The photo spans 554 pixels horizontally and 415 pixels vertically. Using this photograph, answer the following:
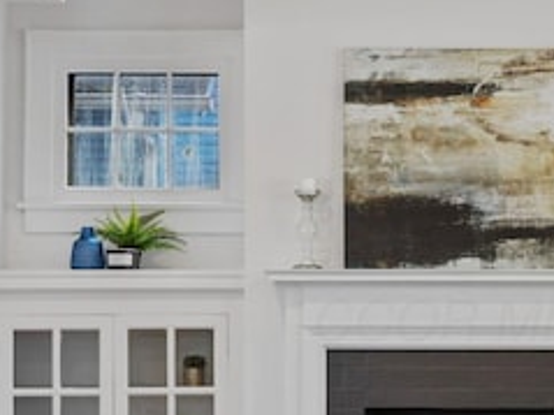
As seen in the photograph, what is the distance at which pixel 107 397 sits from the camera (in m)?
5.26

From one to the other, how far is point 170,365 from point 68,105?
127 centimetres

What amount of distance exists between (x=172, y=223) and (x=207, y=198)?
195mm

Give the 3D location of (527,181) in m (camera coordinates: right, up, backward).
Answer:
(1.02, 0.11, -4.93)

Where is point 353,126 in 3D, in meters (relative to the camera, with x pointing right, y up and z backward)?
(0.32, 0.33, -5.06)

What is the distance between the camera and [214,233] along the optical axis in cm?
550

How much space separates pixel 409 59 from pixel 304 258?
928 mm

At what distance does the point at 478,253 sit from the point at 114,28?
6.35ft

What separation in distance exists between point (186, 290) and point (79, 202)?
0.69 meters

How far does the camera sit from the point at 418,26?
5094mm

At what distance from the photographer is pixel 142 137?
560 centimetres

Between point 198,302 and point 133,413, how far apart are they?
56 centimetres

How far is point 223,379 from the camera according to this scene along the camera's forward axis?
5.22 meters

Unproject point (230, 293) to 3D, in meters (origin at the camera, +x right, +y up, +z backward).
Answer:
(-0.19, -0.36, -5.21)

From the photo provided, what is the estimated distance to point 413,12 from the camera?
16.7ft

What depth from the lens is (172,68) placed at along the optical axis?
558cm

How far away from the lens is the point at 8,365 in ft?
17.5

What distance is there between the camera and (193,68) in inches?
219
